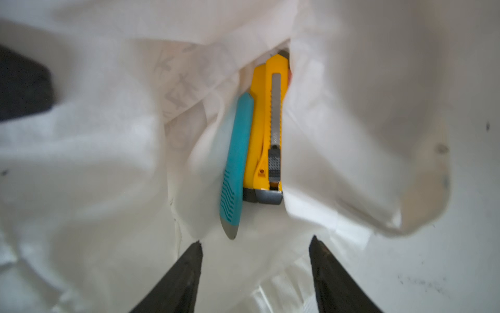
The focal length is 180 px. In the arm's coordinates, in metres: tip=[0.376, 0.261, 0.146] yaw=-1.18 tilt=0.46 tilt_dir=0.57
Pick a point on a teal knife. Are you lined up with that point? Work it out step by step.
Teal knife: at (235, 162)
Going straight down, the gripper lands at: (262, 201)
Offset right in the picture ≈ -0.028 m
Offset up in the picture ≈ 0.041 m
Picture right, in the arm's axes = (cos(yaw), sin(yaw)) = (cos(-1.18), sin(-1.18)) = (0.381, -0.925)
Picture up, in the arm's axes = (-sin(yaw), cos(yaw)) = (0.925, 0.381)
Move = offset right * picture right + offset up * picture up = -0.028 * (0.381, -0.925) + 0.041 * (0.925, 0.381) = (0.027, 0.042) m
Target = tip + move = (0.376, 0.261) + (0.027, 0.042) = (0.403, 0.303) m
Distance to move = sqrt(0.027^2 + 0.042^2) = 0.050 m
Lined up (within 0.02 m)? 0.050 >= 0.02, so no
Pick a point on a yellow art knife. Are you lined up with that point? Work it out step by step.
Yellow art knife: at (265, 130)
Going straight down, the gripper lands at: (262, 201)
Offset right in the picture ≈ 0.004 m
Offset up in the picture ≈ 0.074 m
Picture right, in the arm's axes = (cos(yaw), sin(yaw)) = (cos(-1.18), sin(-1.18)) = (0.381, -0.925)
Picture up, in the arm's axes = (-sin(yaw), cos(yaw)) = (0.925, 0.381)
Move = offset right * picture right + offset up * picture up = 0.004 * (0.381, -0.925) + 0.074 * (0.925, 0.381) = (0.070, 0.024) m
Target = tip + move = (0.376, 0.261) + (0.070, 0.024) = (0.446, 0.285) m
Distance to move = sqrt(0.070^2 + 0.024^2) = 0.074 m
Lined up (within 0.02 m)? 0.074 >= 0.02, so no
